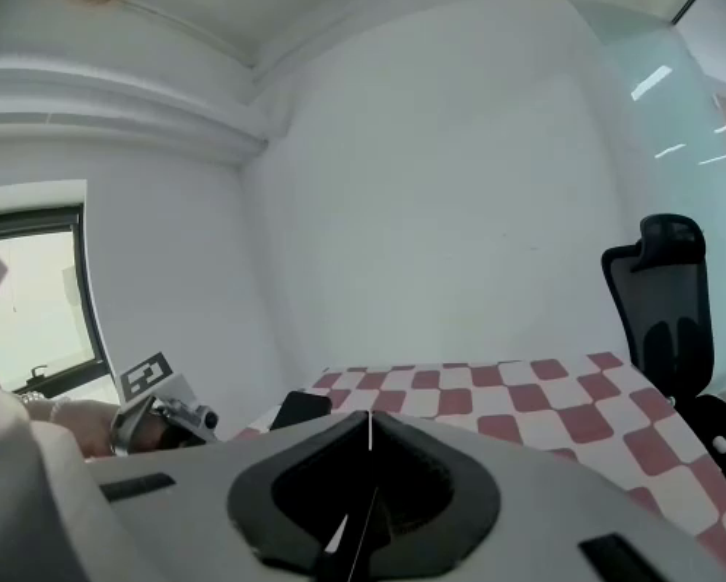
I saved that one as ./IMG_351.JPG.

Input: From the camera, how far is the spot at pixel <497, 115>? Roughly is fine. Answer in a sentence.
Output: The distance from the camera to the spot at pixel <497, 115> is 78 cm.
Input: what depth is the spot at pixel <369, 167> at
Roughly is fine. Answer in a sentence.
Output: The spot at pixel <369, 167> is at a depth of 109 cm.
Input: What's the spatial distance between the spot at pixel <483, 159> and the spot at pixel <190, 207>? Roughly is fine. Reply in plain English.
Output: Straight-line distance, the spot at pixel <483, 159> to the spot at pixel <190, 207>: 168 cm.
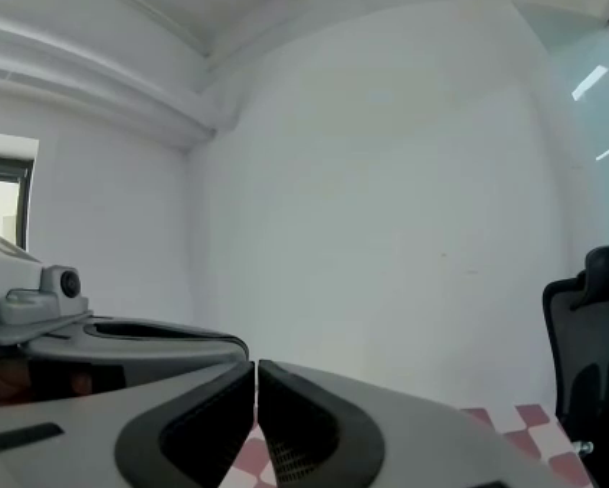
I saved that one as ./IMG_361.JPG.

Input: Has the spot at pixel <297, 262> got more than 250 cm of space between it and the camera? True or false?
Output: False.
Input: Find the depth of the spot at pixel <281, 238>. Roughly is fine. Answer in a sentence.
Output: Measured from the camera, the spot at pixel <281, 238> is 121 cm away.
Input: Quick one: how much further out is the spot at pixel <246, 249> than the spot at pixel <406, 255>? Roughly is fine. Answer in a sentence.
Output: Relative to the camera, the spot at pixel <246, 249> is deeper than the spot at pixel <406, 255> by 31 cm.
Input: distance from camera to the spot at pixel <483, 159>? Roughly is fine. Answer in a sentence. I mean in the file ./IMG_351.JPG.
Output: The spot at pixel <483, 159> is at a depth of 86 cm.
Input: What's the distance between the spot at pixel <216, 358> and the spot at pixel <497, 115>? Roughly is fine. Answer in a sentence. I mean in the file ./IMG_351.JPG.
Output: Between the spot at pixel <216, 358> and the spot at pixel <497, 115>, the distance is 204 cm.
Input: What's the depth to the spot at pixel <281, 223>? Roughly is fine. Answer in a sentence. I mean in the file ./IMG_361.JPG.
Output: Along the camera's viewing axis, the spot at pixel <281, 223> is 121 cm out.
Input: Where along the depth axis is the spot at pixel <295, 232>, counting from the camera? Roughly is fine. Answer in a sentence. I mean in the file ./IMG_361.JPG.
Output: The spot at pixel <295, 232> lies at roughly 118 cm from the camera.
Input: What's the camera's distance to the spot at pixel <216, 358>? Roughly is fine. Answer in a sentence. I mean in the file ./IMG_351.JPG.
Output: The spot at pixel <216, 358> lies at roughly 122 cm from the camera.
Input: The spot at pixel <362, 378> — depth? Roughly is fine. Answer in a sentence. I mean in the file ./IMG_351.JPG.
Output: The spot at pixel <362, 378> lies at roughly 57 cm from the camera.
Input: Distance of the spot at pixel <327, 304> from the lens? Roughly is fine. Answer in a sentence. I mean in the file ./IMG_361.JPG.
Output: The depth of the spot at pixel <327, 304> is 111 cm.
